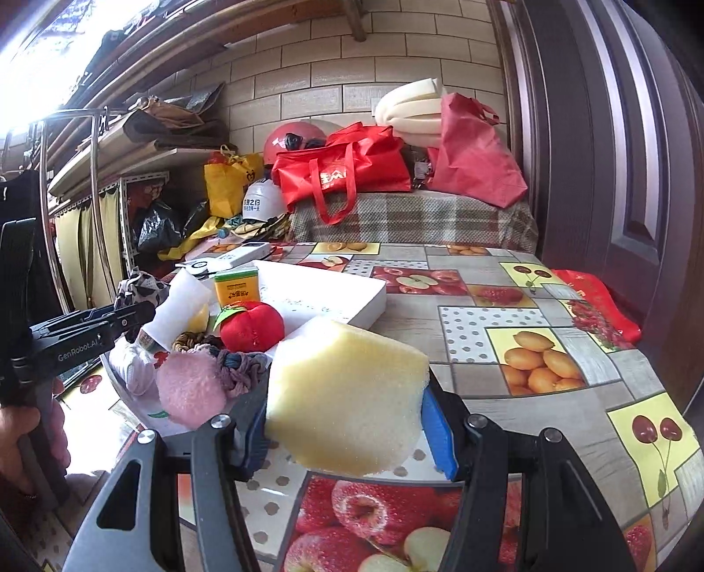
camera-nearest of point (295,143) and point (372,413): Point (372,413)
larger camera distance point (133,433) or point (238,416): Point (133,433)
farther target (point (308,314), point (530,258)): Point (530,258)
